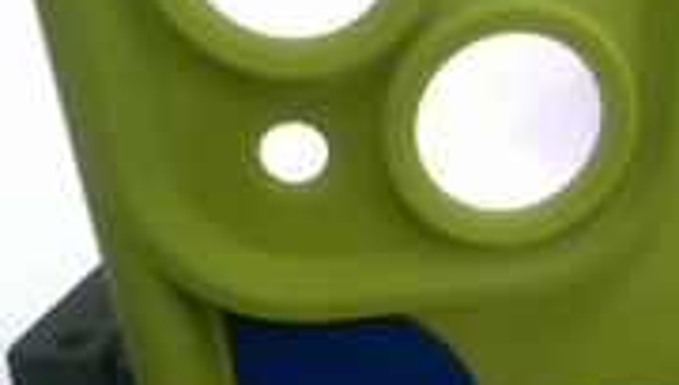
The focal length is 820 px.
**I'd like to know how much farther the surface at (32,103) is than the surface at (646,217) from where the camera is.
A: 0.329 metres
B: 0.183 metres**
B

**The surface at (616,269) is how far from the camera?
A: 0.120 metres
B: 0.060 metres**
B

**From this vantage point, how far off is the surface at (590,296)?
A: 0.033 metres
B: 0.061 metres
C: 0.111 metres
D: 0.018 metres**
B

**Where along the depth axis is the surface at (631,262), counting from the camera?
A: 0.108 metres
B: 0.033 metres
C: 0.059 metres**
C

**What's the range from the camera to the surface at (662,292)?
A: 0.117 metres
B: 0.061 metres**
B

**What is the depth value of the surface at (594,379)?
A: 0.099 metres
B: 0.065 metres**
B

